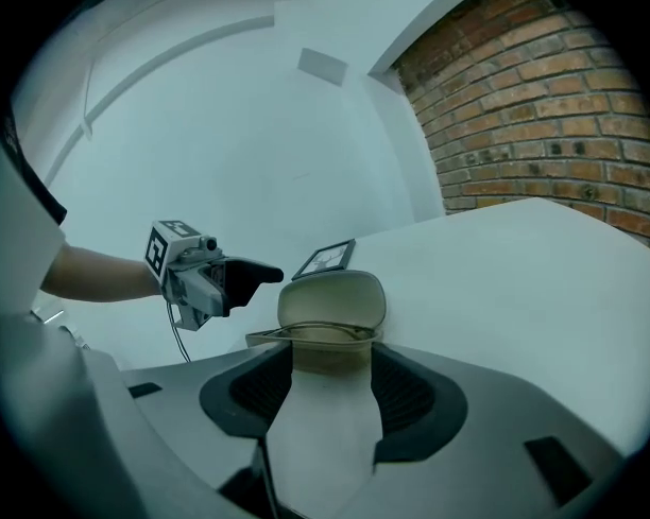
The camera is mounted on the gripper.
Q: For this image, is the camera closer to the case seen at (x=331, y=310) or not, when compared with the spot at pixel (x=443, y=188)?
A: Yes
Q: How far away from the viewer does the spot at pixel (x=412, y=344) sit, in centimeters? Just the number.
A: 14.5
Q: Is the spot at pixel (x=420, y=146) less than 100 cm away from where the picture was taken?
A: Yes
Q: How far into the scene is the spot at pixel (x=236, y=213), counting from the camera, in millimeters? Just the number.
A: 601
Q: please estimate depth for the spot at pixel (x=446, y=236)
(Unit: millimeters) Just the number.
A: 316
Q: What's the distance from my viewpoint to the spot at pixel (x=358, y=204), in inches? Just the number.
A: 28.4
